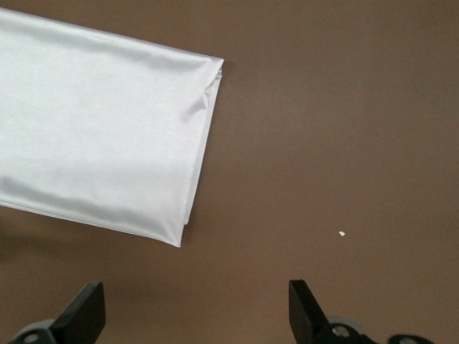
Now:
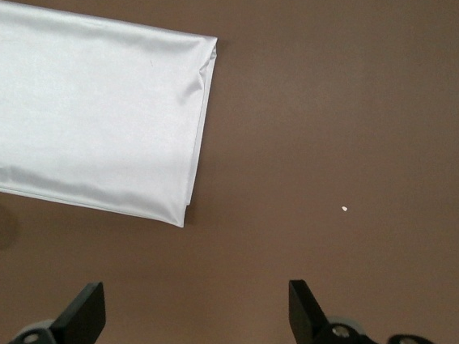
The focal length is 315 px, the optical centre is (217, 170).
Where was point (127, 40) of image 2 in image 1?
[133, 55]
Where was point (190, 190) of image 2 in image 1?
[189, 210]
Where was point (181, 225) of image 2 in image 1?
[178, 245]
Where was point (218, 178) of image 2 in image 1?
[217, 198]
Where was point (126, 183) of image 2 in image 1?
[124, 199]
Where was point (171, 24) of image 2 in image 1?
[177, 43]
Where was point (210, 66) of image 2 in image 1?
[214, 86]
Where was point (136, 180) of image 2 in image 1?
[134, 196]
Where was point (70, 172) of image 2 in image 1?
[66, 185]
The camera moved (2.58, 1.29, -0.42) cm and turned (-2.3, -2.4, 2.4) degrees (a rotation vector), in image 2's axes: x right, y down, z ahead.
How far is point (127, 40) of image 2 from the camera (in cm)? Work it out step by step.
Same point in image 1: (133, 55)
Lens distortion: small
Without the rotation = (133, 55) rotated by (2.3, 2.4, -2.4) degrees = (141, 45)
Parallax in x = 141 − 127 = 14 px
Pixels from centre = 141 − 217 = -76 px
Depth = (focal length × move right − pixels from centre × move ahead) ÷ parallax = (315 × 2.58 − (-76) × (-0.42)) ÷ 14 = (812.7 − 31.92) ÷ 14 = 780.78 ÷ 14 = 55.8 cm
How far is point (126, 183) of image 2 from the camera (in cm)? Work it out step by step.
Same point in image 1: (124, 199)
Lens distortion: small
Without the rotation = (124, 199) rotated by (2.3, 2.4, -2.4) degrees = (139, 190)
Parallax in x = 139 − 126 = 13 px
Pixels from centre = 139 − 217 = -78 px
Depth = (focal length × move right − pixels from centre × move ahead) ÷ parallax = (315 × 2.58 − (-78) × (-0.42)) ÷ 13 = (812.7 − 32.76) ÷ 13 = 779.94 ÷ 13 = 60.0 cm
